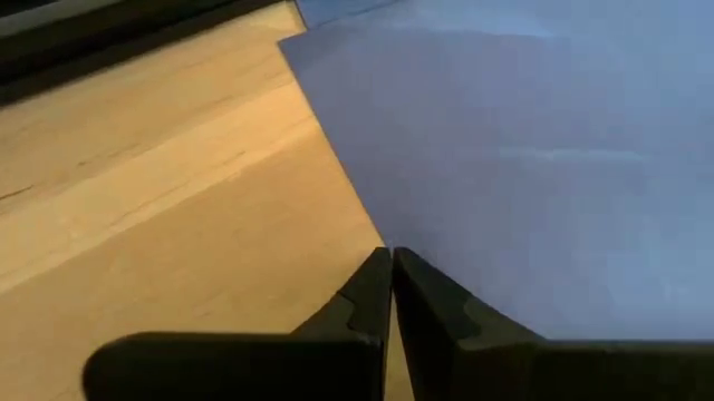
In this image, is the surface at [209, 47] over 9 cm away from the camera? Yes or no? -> Yes.
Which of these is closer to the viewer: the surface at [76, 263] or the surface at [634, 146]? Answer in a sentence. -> The surface at [76, 263] sits closer.
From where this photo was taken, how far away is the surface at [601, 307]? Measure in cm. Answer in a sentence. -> The camera is 11.6 cm from the surface at [601, 307].
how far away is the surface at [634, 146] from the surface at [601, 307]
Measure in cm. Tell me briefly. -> Straight line: 6.6 cm.
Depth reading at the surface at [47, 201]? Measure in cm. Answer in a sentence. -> It's about 10.3 cm away.
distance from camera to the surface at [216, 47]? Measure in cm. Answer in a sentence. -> I'd say 12.4 cm.
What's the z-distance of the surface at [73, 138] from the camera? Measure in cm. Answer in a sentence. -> The depth is 11.0 cm.
